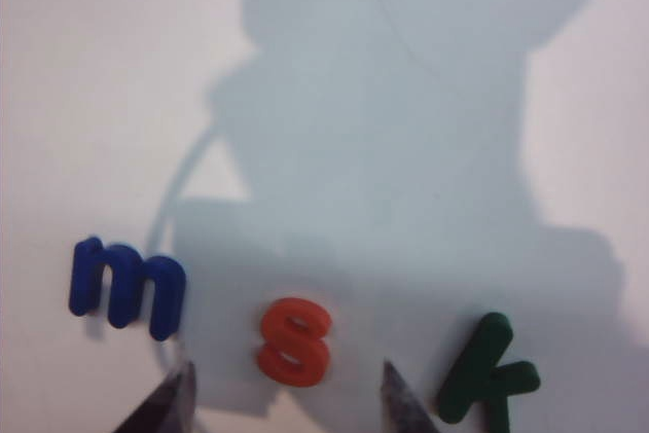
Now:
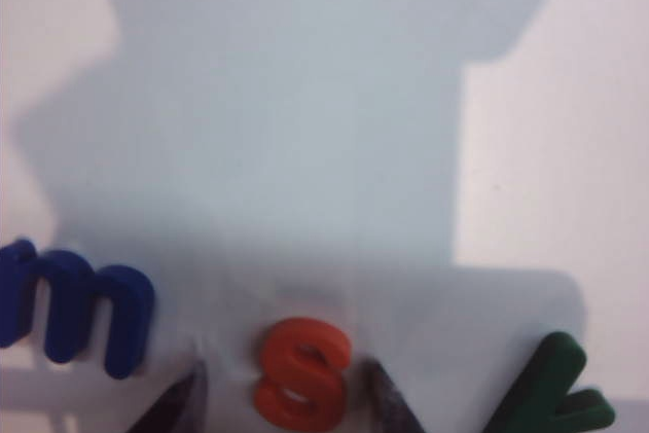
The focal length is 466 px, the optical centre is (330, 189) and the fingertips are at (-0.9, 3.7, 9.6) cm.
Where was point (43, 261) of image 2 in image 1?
[107, 252]
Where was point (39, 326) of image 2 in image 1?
[104, 301]
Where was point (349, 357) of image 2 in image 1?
[328, 328]
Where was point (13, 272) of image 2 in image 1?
[86, 260]
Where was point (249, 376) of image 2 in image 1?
[254, 343]
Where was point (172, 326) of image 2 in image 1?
[200, 303]
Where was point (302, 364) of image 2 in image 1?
[293, 333]
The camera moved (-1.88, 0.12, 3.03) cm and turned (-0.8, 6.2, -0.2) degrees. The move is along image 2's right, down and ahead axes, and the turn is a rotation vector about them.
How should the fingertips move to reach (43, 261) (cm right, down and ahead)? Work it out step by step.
In image 1: (107, 252)
Lens distortion: small, but the point shifts too little to triangulate reliably
Estimated depth ≈ 9.6 cm
Right of the camera = (x − centre x) × depth ÷ focal length = (43 − 330) × 9.6 ÷ 466 = -5.9 cm
Down from the camera = (y − centre y) × depth ÷ focal length = (261 − 189) × 9.6 ÷ 466 = 1.5 cm
Offset = (right, down, depth) − fingertips = (-5.9, 1.5, 9.6) − (-0.9, 3.7, 9.6) = (-5.0, -2.2, 0.0) cm
Would the fingertips close on that exact spot? no
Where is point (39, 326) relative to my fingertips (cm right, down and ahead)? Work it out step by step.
In image 1: (104, 301)
Lens distortion: small
With the camera's turn undone = (104, 301) rotated by (0.8, -6.2, 0.2) degrees = (38, 300)
Shift in y = 300 − 326 = -26 px
Pixels from centre = 300 − 189 = 111 px
Depth = (focal length × move down − pixels from centre × move ahead) ÷ shift = (466 × 0.12 − 111 × 3.03) ÷ (-26) = (55.92 − 336.33) ÷ (-26) = -280.41 ÷ (-26) = 10.8 cm
Right of the camera = (x − centre x) × depth ÷ focal length = (39 − 330) × 10.8 ÷ 466 = -6.7 cm
Down from the camera = (y − centre y) × depth ÷ focal length = (326 − 189) × 10.8 ÷ 466 = 3.2 cm
Offset = (right, down, depth) − fingertips = (-6.7, 3.2, 10.8) − (-0.9, 3.7, 9.6) = (-5.8, -0.5, 1.2) cm
Would the fingertips close on that exact spot? no
